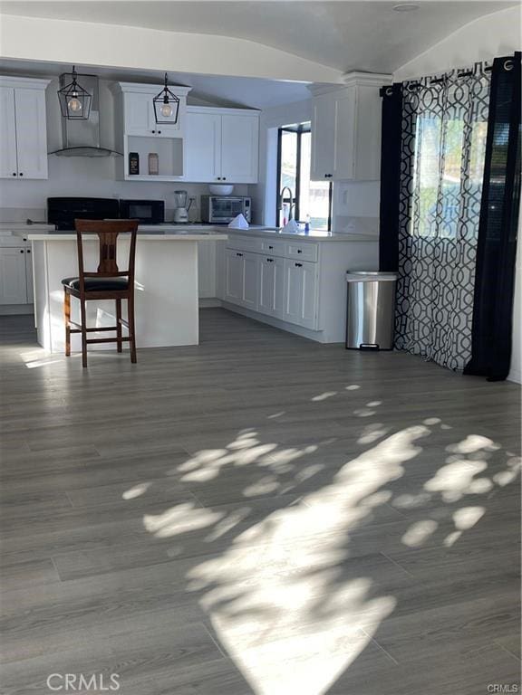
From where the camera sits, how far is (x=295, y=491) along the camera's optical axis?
3.23 metres

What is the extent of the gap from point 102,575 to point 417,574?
105 centimetres

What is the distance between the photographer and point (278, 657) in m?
2.06

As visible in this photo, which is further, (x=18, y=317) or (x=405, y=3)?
(x=18, y=317)

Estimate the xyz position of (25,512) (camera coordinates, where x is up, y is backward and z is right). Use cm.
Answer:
(-65, -297, -93)

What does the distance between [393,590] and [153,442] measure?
1.74 metres

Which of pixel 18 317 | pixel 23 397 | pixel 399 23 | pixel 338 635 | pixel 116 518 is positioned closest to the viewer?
pixel 338 635

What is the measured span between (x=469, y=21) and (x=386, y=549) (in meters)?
4.37

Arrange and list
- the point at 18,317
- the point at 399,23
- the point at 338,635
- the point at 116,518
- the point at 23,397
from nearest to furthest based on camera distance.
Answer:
1. the point at 338,635
2. the point at 116,518
3. the point at 23,397
4. the point at 399,23
5. the point at 18,317

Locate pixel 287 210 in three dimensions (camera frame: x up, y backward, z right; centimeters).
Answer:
(159, -874, 31)

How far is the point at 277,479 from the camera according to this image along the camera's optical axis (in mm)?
3365

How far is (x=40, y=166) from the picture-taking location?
8.13 meters

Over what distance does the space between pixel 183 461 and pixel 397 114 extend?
12.6 ft

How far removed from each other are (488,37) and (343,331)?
2.58 meters

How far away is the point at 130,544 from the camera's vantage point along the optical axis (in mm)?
2715

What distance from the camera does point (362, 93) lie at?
653cm

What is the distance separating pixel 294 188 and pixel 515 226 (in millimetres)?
4052

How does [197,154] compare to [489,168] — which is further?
[197,154]

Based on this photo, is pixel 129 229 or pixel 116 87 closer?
pixel 129 229

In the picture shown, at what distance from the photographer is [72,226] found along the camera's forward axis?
8.32m

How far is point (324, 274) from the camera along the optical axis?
646 centimetres

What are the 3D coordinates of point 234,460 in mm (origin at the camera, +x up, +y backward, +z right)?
(-538, -3590, -127)

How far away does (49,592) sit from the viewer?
238 cm
